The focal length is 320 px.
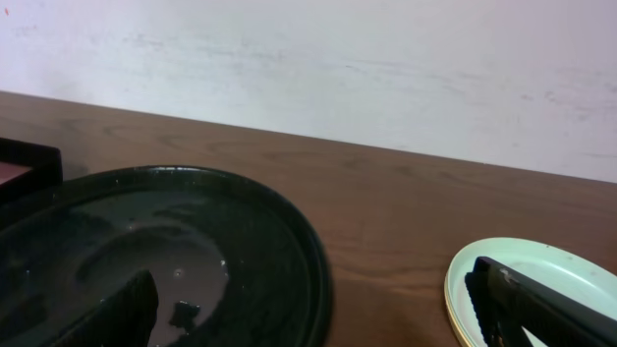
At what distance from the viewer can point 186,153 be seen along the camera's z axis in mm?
507

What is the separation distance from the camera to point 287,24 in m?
0.53

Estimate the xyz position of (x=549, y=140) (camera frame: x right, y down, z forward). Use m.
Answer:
(0.418, -0.058, 0.554)

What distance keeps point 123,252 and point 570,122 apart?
68.0cm

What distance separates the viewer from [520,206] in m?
0.46

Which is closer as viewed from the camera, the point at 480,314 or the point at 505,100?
the point at 480,314

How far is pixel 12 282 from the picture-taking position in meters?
0.27

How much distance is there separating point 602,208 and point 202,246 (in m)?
0.57

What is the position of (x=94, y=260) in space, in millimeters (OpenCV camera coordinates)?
(-206, 83, 301)

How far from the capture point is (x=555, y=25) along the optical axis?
1.564ft

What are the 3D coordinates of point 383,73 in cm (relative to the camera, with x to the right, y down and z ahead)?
(12.8, -17.2, 54.6)

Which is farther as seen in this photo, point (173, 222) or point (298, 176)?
point (298, 176)

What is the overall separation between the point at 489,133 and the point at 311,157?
1.047ft

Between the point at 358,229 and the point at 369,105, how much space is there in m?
0.28

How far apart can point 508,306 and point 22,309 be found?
33.8 centimetres

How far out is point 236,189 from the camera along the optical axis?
40.8cm

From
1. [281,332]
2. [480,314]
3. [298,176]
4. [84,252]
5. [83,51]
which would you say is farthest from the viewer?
[83,51]

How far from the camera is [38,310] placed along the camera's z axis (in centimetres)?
25.2

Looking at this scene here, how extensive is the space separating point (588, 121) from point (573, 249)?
267 mm

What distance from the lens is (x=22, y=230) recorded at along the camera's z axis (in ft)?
1.05

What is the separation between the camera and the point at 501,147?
0.57 meters

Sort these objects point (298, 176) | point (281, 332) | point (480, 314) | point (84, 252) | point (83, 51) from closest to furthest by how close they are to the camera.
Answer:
1. point (480, 314)
2. point (281, 332)
3. point (84, 252)
4. point (298, 176)
5. point (83, 51)
